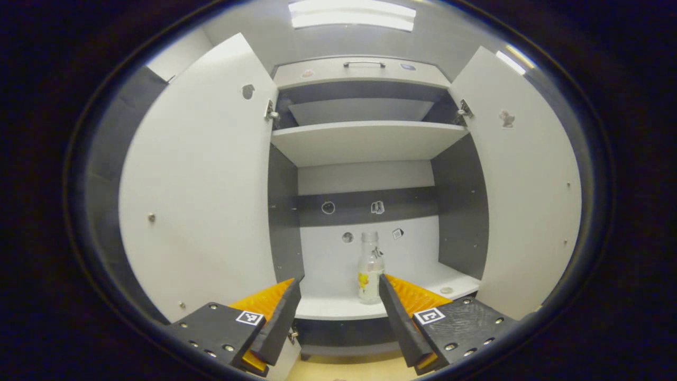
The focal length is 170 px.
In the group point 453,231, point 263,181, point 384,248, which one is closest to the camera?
point 263,181

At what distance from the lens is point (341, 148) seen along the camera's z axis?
1.516 ft

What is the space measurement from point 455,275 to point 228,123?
68.1 centimetres

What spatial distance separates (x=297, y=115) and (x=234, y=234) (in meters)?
0.476

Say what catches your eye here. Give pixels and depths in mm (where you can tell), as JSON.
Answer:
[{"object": "metal handle", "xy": [364, 63]}, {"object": "cabinet", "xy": [365, 143], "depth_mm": 435}, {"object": "bottle", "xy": [368, 267], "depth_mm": 343}]

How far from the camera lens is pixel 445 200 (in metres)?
0.488

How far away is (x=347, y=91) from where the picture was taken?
399 millimetres

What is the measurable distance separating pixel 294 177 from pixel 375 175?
0.883ft

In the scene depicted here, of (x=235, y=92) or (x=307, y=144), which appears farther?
(x=307, y=144)

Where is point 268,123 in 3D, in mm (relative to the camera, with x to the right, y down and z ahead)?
(-153, -178, 323)

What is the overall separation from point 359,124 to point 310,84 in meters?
0.201

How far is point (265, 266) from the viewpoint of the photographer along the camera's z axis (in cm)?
27.6

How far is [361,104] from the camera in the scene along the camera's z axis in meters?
0.463

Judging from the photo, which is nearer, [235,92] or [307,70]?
[235,92]

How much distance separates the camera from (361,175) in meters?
0.565

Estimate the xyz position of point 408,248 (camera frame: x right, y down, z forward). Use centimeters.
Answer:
(24.7, 21.9, 52.6)

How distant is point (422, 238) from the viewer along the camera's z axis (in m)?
0.528

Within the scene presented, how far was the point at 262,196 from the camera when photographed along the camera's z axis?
0.302m
